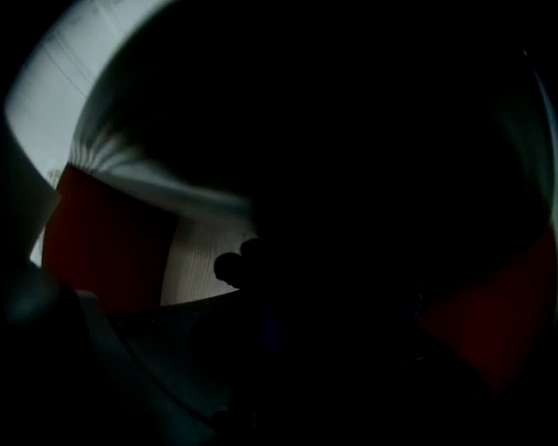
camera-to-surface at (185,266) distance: 12.6 cm
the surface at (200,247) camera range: 13.1 cm
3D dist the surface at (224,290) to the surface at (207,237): 5.9 cm
